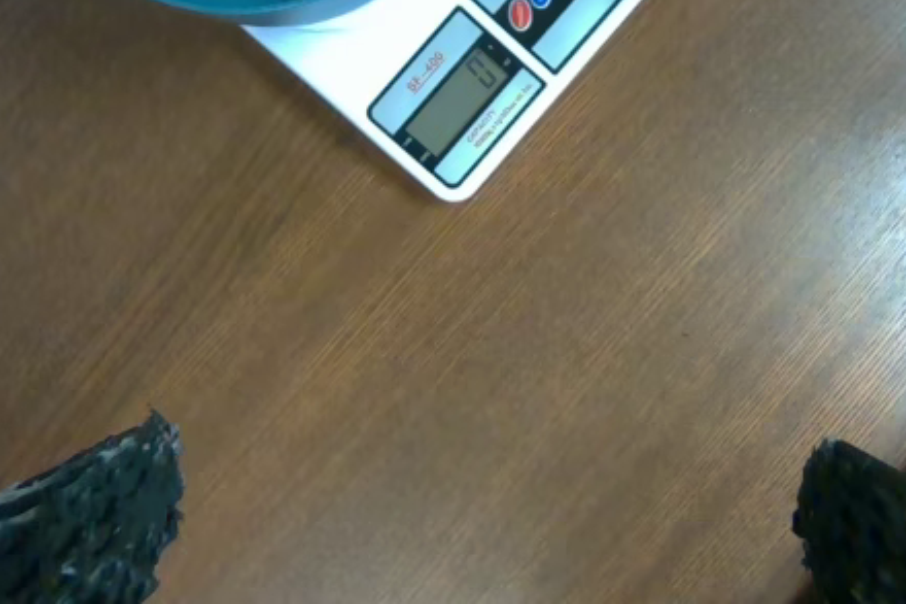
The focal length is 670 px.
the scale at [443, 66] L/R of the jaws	Left
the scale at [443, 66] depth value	12.4 in
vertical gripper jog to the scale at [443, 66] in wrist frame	0.2 in up
